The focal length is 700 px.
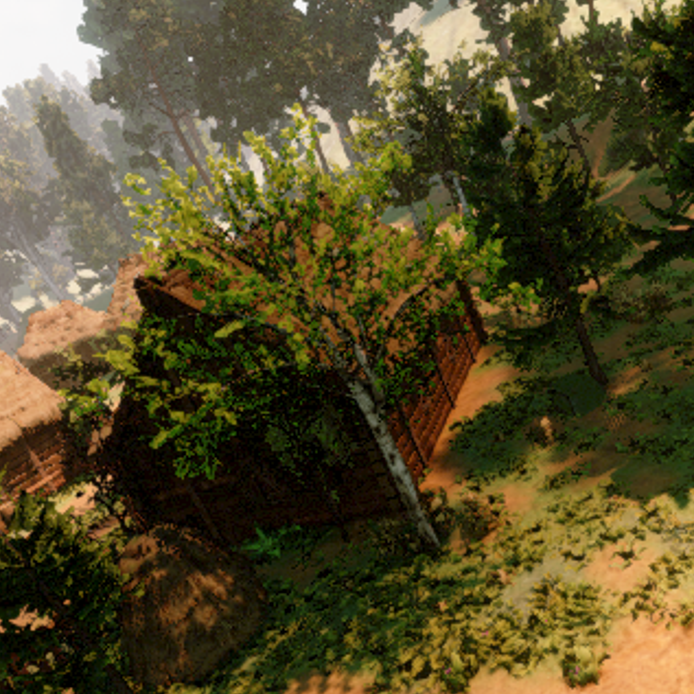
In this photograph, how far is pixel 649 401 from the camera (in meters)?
17.8

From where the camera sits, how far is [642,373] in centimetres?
1920

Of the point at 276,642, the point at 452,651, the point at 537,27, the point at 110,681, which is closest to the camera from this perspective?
the point at 452,651

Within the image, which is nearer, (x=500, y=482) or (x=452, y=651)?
(x=452, y=651)

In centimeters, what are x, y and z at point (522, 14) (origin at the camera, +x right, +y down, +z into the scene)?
(1245, -2315, 4754)

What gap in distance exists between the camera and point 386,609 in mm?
15493

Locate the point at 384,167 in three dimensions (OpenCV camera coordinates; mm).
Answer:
(926, -3830, 15133)

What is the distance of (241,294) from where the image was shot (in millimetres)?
11089

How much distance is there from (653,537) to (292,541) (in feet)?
33.5

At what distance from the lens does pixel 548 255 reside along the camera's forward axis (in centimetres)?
1879

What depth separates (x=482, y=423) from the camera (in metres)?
21.7

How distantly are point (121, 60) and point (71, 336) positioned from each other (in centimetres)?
3537

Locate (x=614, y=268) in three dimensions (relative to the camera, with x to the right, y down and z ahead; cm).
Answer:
(1304, -382, 3214)

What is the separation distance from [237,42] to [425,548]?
219ft

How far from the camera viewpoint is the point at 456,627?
13.9 meters

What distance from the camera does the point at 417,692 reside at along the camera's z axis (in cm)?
1298

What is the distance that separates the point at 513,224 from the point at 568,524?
8.60 metres

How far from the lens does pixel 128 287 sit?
6101cm

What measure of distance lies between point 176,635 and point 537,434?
10.1 metres

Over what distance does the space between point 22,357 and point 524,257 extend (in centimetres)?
5146

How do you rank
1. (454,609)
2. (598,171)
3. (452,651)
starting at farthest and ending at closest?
(598,171) → (454,609) → (452,651)

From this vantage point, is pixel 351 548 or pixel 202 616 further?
pixel 351 548

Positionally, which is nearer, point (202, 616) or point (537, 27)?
point (202, 616)
